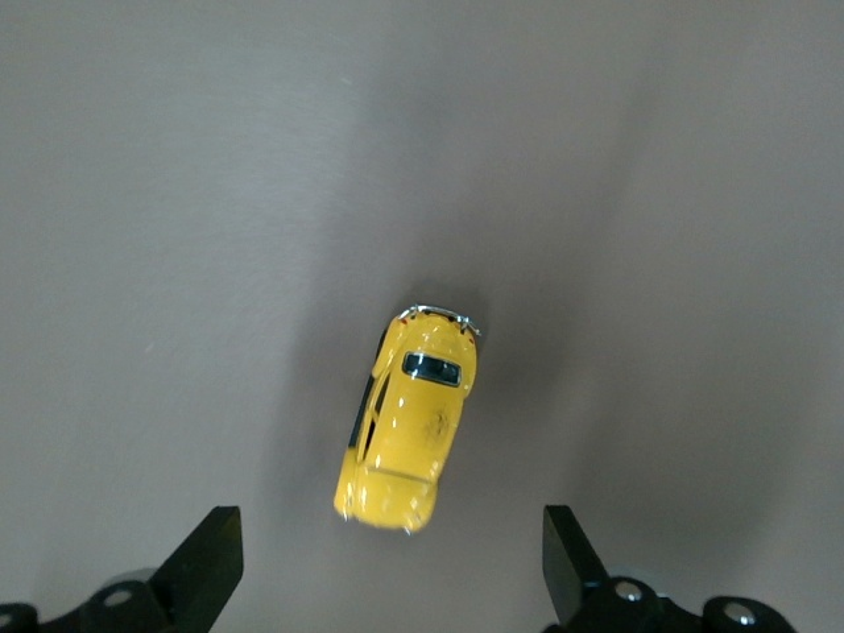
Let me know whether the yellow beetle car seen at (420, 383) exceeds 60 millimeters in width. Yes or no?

No

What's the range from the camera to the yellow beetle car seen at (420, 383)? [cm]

It's roughly 21.5 centimeters from the lens.

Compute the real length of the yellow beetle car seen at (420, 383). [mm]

It's about 99 millimeters long.

